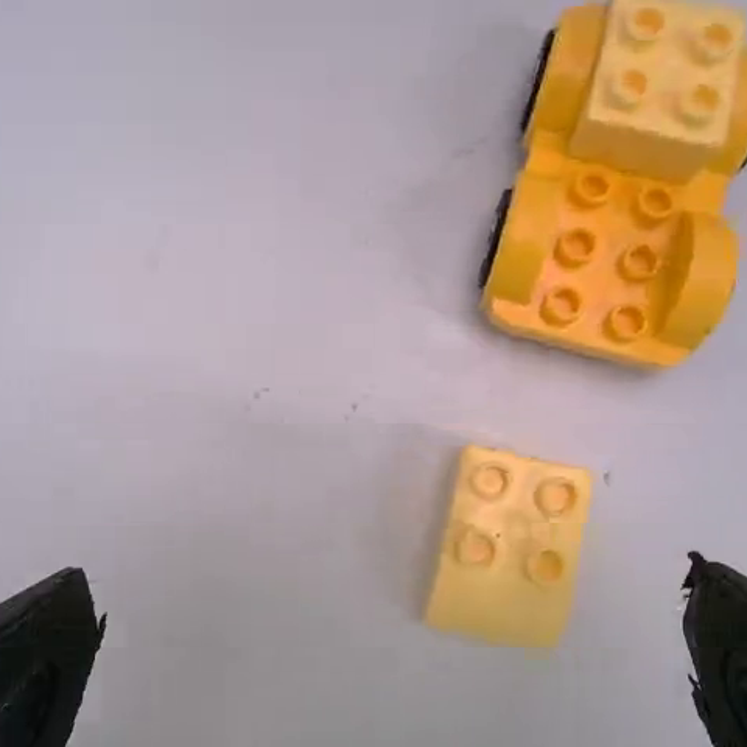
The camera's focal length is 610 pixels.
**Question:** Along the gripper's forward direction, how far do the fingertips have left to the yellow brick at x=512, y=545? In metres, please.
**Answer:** ~0.042 metres.

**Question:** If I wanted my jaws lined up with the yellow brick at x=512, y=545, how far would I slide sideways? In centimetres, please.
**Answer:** Right by 2.9 centimetres.

